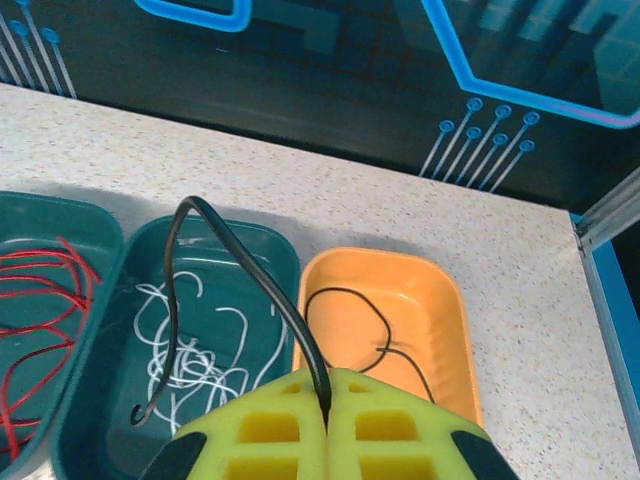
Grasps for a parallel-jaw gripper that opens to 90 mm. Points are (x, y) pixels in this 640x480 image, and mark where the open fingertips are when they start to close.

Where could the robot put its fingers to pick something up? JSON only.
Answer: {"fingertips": [[131, 265], [182, 339]]}

